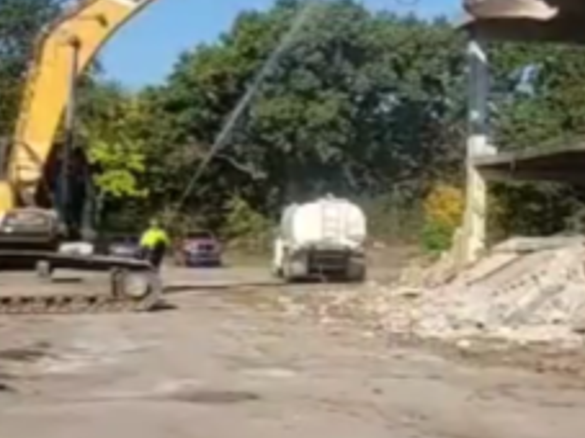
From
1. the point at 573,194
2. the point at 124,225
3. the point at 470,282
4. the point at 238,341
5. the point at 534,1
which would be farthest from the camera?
the point at 124,225

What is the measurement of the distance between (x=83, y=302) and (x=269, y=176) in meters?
51.1

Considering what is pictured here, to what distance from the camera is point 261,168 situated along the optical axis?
78.2 m

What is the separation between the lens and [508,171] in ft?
126

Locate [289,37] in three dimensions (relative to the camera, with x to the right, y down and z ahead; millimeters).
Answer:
(-101, -7815, 70155)

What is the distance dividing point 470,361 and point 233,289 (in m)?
19.4

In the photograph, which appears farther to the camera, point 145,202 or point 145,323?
point 145,202

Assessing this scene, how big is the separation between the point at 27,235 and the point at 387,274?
73.7 ft

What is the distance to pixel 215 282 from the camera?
43615 millimetres

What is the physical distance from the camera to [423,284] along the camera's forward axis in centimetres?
3265

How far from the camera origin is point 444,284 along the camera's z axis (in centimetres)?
3035

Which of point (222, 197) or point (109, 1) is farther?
point (222, 197)

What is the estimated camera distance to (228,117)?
76.3 meters

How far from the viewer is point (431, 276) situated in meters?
33.3

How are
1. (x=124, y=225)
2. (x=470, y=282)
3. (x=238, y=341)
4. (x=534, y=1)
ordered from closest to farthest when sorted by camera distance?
(x=238, y=341) < (x=470, y=282) < (x=534, y=1) < (x=124, y=225)

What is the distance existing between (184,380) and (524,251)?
1329 centimetres

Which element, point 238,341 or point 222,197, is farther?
point 222,197

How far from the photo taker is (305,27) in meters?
77.6

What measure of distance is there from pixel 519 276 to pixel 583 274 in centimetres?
174

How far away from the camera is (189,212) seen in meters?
76.5

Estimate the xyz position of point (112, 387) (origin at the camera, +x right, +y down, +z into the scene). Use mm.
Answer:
(-1685, 1581, 15346)

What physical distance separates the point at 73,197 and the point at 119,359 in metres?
13.1

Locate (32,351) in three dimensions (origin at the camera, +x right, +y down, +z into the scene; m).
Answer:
(-3.10, 1.58, 19.62)
